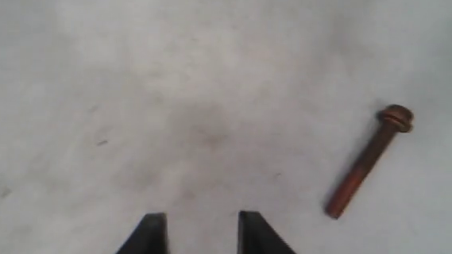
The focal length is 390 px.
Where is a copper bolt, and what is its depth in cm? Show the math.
Location: (368, 162)
Endpoints: (325, 205), (405, 108)
Span in pixels = √((405 − 325)² + (205 − 108)²) = 126 px
Actual span ≈ 7.9 cm
Distance = focal length × actual span ÷ span in pixels = 390 × 7.9 ÷ 126 = 24.5 cm
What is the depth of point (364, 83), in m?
0.249
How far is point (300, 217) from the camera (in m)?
0.228
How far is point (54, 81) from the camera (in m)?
0.209
